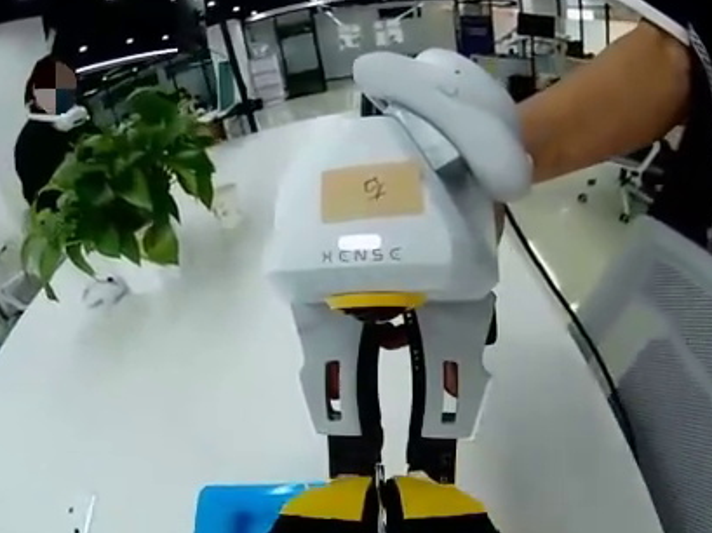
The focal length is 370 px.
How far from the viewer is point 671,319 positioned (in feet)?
0.853

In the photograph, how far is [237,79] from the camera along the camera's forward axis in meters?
1.519

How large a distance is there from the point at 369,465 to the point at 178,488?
27.4 cm

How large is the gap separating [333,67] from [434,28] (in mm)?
1750

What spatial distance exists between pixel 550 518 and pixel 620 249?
0.895ft

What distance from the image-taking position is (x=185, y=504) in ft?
0.904

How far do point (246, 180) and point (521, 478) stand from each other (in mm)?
984

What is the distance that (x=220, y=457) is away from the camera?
0.319m

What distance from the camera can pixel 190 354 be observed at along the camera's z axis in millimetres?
453

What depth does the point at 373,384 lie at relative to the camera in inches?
6.19

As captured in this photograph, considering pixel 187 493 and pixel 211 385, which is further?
pixel 211 385

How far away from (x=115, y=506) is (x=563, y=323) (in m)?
0.557

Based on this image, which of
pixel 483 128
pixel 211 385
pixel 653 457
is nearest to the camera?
pixel 483 128

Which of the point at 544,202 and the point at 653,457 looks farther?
the point at 544,202

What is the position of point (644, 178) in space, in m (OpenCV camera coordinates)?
(1.917, -0.672, 1.871)

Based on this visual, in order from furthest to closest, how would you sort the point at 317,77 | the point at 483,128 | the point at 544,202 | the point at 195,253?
1. the point at 317,77
2. the point at 544,202
3. the point at 195,253
4. the point at 483,128

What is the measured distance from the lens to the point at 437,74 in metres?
0.084

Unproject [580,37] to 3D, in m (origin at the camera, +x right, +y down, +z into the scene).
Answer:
(2.976, -3.315, 3.656)

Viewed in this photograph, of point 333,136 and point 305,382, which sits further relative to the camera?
point 305,382

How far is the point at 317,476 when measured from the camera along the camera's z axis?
0.948ft

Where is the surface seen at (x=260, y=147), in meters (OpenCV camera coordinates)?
(-0.365, -0.461, 1.325)

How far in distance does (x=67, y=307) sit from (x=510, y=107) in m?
0.916

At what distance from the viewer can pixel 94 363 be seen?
47.5cm
